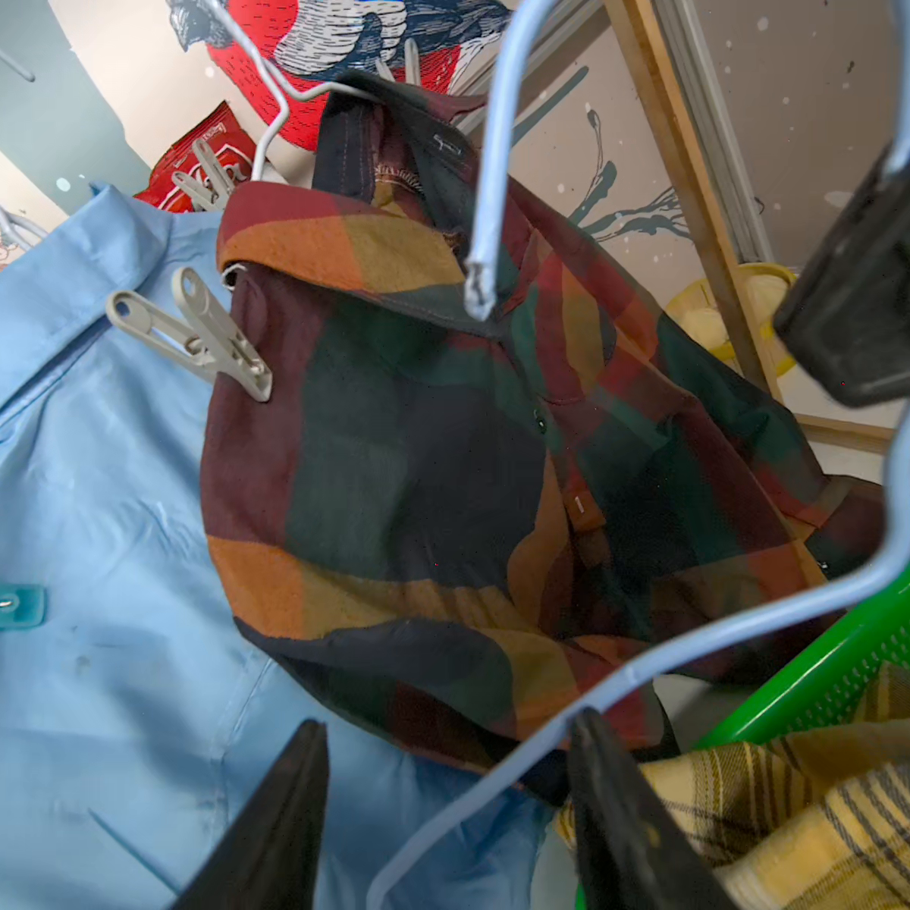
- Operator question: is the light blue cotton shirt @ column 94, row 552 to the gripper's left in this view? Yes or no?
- yes
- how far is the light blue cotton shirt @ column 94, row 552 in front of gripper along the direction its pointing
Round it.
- 9cm
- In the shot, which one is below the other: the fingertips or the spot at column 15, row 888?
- the spot at column 15, row 888
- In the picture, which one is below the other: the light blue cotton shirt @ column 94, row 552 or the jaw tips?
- the jaw tips
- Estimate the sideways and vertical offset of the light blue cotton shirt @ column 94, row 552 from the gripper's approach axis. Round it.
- left 13cm; down 3cm
